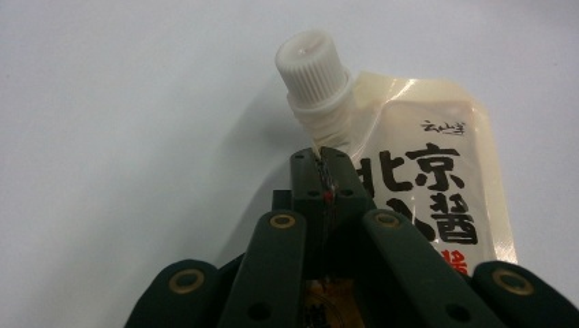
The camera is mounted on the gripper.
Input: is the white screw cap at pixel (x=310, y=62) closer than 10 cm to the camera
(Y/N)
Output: Y
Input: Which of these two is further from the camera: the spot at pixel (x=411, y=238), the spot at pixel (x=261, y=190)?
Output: the spot at pixel (x=261, y=190)
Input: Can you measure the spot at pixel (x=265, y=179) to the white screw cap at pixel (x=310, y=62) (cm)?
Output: 5 cm
